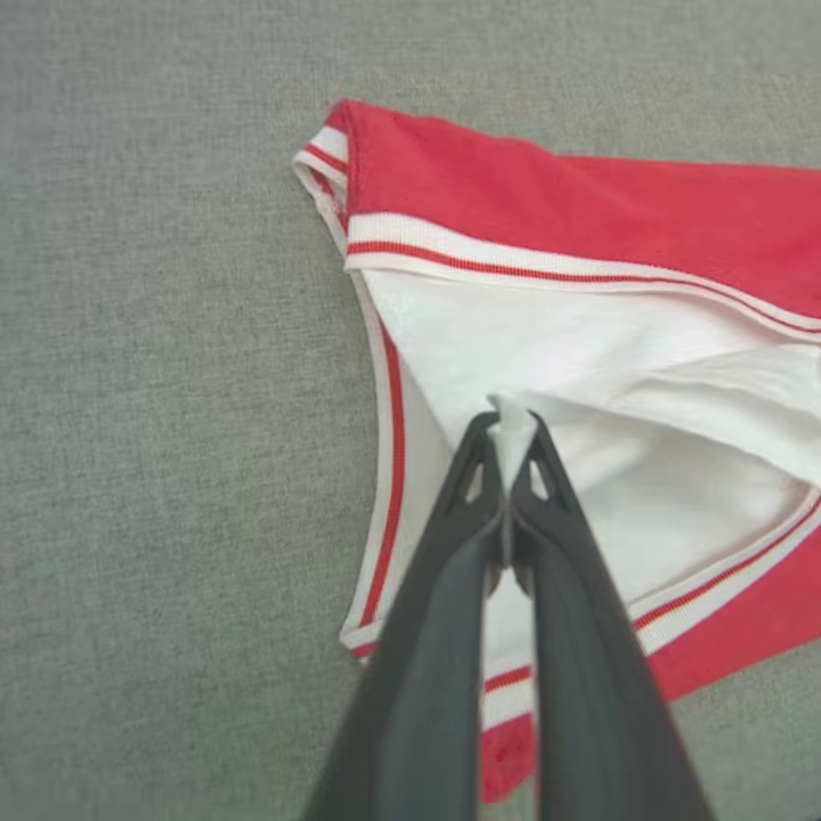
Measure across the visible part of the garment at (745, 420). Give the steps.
Physical size: about 19.6 cm
Endpoints: (721, 677), (769, 168)
Size in the image = sqrt((769 - 721)^2 + (677 - 168)^2) = 511 px
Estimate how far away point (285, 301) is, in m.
0.175
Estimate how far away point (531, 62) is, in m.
0.220
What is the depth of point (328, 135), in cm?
18.6
